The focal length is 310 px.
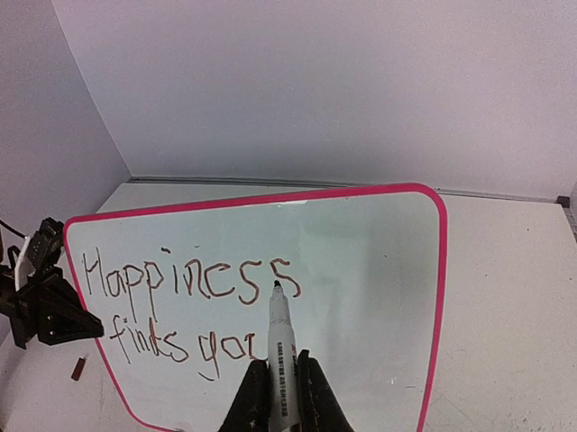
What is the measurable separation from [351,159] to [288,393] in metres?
0.57

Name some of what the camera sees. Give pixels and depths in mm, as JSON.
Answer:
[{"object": "white marker", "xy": [282, 351], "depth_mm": 96}]

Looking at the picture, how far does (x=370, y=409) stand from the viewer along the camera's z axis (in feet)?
0.82

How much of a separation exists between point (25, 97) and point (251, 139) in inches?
22.44

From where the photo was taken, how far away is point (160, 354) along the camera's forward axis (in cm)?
27.6

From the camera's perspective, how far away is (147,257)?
0.26 meters

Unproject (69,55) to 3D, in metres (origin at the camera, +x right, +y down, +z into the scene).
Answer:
(-0.567, -0.433, 0.617)

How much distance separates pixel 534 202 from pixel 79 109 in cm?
109.8

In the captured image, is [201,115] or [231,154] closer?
[201,115]

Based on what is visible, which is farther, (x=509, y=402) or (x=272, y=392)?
(x=509, y=402)

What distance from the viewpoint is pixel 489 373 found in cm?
29.8

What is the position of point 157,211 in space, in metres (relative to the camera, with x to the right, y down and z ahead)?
(-0.103, -0.005, 0.243)

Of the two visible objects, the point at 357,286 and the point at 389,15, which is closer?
the point at 357,286

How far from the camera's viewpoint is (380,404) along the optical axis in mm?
247

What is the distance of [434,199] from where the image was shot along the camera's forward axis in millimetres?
201

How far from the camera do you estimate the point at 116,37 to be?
0.55 metres

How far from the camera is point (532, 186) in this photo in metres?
0.48

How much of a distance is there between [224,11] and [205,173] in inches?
16.11
